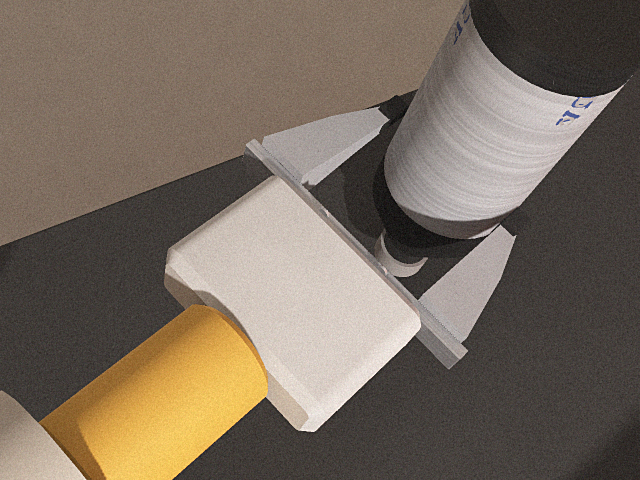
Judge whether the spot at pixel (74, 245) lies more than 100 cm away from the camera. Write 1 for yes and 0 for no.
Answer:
0
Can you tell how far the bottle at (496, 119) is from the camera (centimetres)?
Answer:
30.5
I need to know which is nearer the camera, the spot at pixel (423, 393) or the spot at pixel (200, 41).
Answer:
spot at pixel (423, 393)
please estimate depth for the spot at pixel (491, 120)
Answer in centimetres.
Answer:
30.7
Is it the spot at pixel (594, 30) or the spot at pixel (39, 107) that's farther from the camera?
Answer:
spot at pixel (39, 107)
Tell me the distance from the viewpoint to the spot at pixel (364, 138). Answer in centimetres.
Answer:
36.5
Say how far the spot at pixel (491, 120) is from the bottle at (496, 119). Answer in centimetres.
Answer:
0.2
